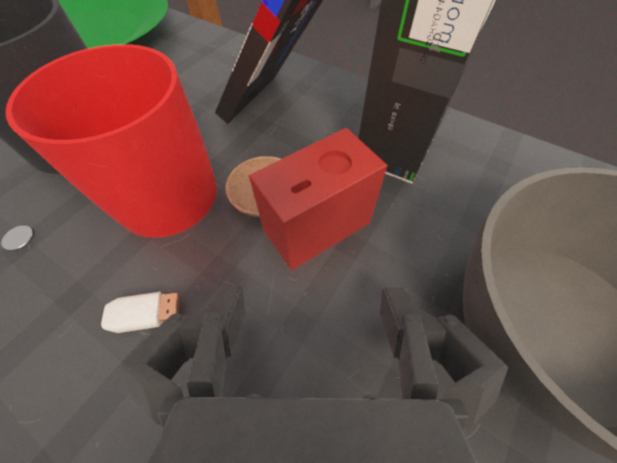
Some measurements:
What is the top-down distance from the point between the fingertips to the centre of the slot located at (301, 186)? 47mm
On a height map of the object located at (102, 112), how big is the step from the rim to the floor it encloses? 79mm
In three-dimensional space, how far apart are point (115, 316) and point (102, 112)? 123mm
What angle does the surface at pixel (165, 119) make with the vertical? 0 degrees
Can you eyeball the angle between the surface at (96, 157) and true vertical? 0 degrees
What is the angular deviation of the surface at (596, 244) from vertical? 20 degrees
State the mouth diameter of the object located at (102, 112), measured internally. 71mm
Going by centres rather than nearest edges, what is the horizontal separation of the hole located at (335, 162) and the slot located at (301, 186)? 23mm
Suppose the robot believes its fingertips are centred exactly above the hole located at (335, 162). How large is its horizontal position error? 64mm
